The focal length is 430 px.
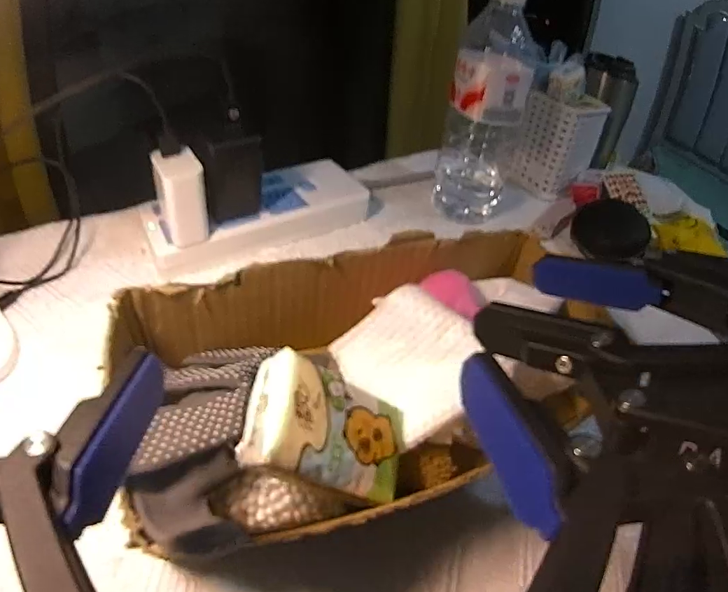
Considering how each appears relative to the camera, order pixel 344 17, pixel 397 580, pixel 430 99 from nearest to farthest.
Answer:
pixel 397 580, pixel 344 17, pixel 430 99

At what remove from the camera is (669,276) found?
14.6 cm

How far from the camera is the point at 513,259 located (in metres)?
0.288

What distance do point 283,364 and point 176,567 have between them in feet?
0.385

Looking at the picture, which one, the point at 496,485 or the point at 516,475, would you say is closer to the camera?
the point at 516,475

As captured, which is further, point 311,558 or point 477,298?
point 477,298

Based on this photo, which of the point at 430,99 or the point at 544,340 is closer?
the point at 544,340

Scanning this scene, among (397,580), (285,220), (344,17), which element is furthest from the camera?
(344,17)

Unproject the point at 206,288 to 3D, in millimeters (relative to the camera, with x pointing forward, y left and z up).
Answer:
(204, 78, 3)

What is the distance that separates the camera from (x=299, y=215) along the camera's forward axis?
32.8cm

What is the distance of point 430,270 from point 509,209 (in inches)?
8.43

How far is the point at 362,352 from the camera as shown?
0.209 metres

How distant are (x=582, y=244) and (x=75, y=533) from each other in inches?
16.39

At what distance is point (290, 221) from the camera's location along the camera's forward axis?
0.325 metres

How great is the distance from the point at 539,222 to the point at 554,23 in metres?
1.518

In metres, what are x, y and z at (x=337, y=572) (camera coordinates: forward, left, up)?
(0.174, 0.008, -0.132)

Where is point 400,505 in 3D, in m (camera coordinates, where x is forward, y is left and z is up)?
(0.140, -0.015, -0.074)

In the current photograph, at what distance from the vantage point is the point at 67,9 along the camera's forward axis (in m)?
0.389

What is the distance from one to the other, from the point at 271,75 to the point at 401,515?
2.610ft

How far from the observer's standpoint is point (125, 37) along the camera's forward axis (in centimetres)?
48.8

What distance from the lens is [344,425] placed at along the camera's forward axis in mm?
156

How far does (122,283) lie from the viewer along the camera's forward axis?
0.903ft

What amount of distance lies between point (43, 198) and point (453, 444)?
19.53 inches
